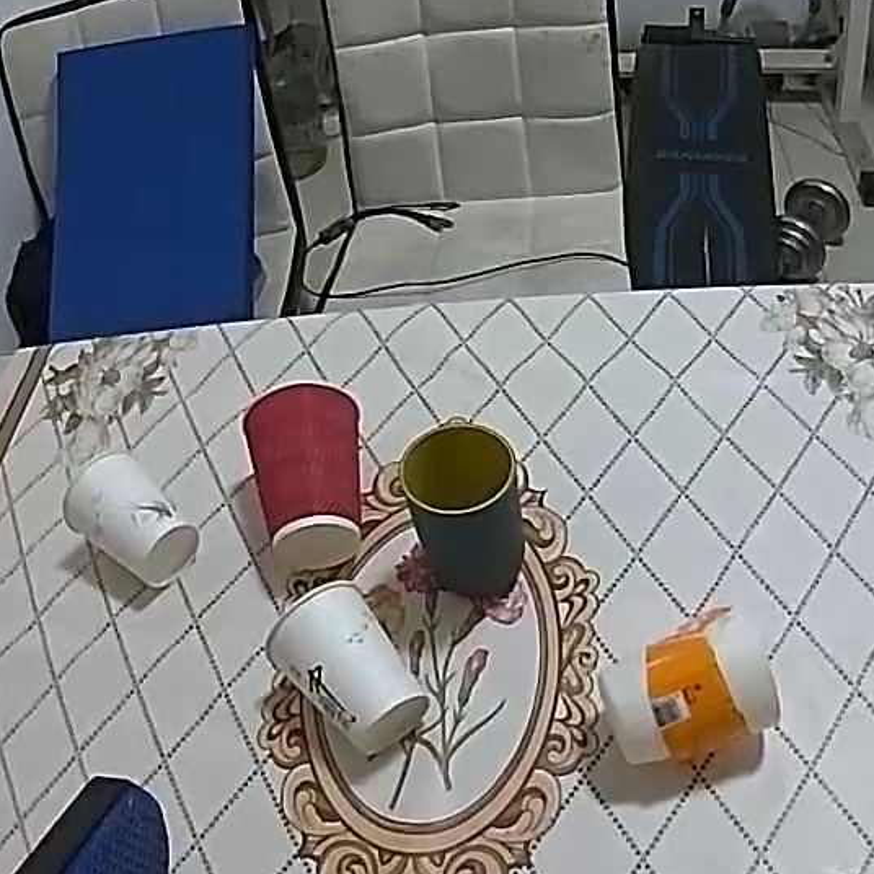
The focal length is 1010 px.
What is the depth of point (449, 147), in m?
1.41
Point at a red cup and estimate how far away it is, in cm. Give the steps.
Position in the image: (304, 473)
Edges: (254, 487), (360, 469)
Size in the image = sqrt((360 - 254)^2 + (487 - 469)^2) = 108 px
Physical size: about 7.6 cm
Depth = focal length * physical size / size in the image = 1010 * 7.6 / 108 = 71.1 cm
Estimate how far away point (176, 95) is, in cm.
122.8
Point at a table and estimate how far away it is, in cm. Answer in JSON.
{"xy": [832, 834], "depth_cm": 56.2}
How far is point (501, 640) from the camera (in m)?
0.66
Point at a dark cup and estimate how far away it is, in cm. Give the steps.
Position in the image: (459, 506)
Edges: (454, 419), (467, 598)
Size in the image = sqrt((467 - 454)^2 + (598 - 419)^2) = 179 px
Physical size: about 11.9 cm
Depth = focal length * physical size / size in the image = 1010 * 11.9 / 179 = 67.1 cm
